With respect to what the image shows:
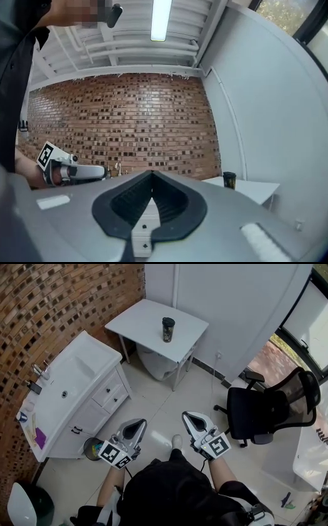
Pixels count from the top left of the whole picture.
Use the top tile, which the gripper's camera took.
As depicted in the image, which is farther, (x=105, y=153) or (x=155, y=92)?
(x=155, y=92)

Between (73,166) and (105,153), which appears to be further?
(105,153)

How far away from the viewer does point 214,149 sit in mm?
1275

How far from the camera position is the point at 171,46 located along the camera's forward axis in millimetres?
1188

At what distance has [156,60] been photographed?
1.63 metres

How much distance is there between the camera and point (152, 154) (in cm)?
112.5

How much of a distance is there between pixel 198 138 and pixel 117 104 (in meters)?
1.22

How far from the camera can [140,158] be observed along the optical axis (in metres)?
1.09

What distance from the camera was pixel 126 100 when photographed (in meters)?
1.25

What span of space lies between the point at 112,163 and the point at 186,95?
56.49 inches

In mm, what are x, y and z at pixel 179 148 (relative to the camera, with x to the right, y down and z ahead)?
(199, 218, 1201)

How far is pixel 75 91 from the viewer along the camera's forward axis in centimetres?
115.5

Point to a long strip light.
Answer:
[162, 2]

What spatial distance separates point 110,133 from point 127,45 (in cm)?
143.6

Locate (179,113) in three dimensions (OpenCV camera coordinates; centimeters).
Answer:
(22.4, -24.2, 133.0)

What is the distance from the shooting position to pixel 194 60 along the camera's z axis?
1.32 meters

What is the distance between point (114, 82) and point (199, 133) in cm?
154.4

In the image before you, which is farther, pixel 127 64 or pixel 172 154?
pixel 127 64
